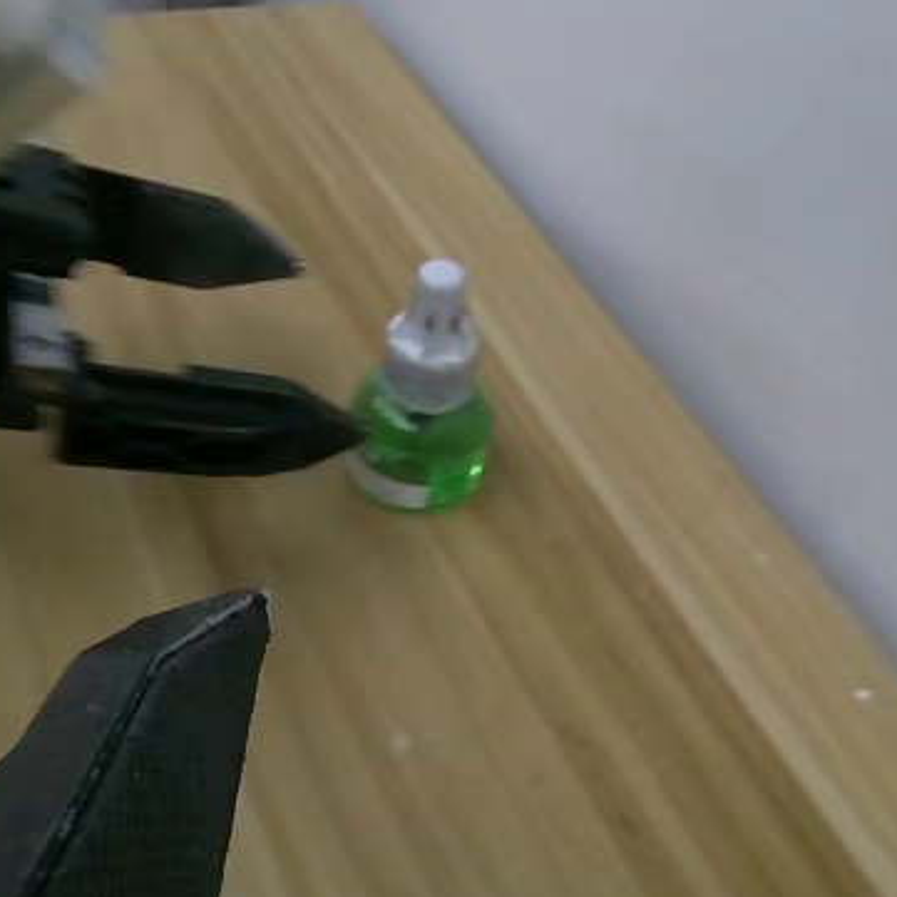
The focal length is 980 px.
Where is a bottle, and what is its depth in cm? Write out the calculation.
Position in the image: (421, 408)
Opposite edges: (367, 381), (479, 386)
Size in the image = √((479 - 367)² + (386 - 381)²) = 112 px
True size ≈ 3.2 cm
Depth = focal length · true size / size in the image = 980 · 3.2 / 112 = 28.0 cm
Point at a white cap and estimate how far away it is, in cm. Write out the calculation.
Position in the image: (433, 341)
Opposite edges: (426, 413), (440, 260)
Size in the image = √((440 - 426)² + (413 - 260)²) = 154 px
True size ≈ 4.3 cm
Depth = focal length · true size / size in the image = 980 · 4.3 / 154 = 27.4 cm
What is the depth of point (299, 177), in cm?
39.9
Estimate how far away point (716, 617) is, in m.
0.290
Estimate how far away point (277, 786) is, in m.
0.237
